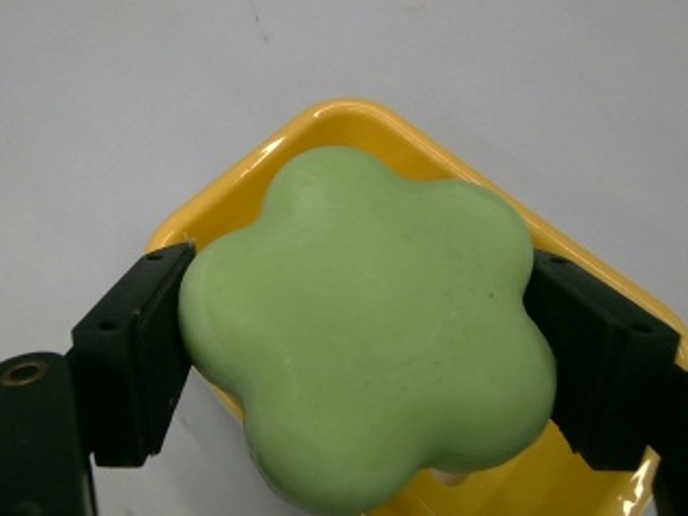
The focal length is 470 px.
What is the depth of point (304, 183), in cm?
8.1
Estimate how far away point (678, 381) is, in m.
0.065
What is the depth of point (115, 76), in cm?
20.2
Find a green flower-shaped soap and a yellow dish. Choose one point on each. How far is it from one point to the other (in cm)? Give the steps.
Green flower-shaped soap: at (357, 327), depth ≈ 7.0 cm
Yellow dish: at (545, 482), depth ≈ 11.9 cm
Gap across the image ≈ 7.1 cm
Depth gap = 11.9 - 7.0 = 4.9 cm
Total distance = sqrt(gap across the image^2 + depth gap^2) = sqrt(7.1^2 + 4.9^2) = 8.6 cm
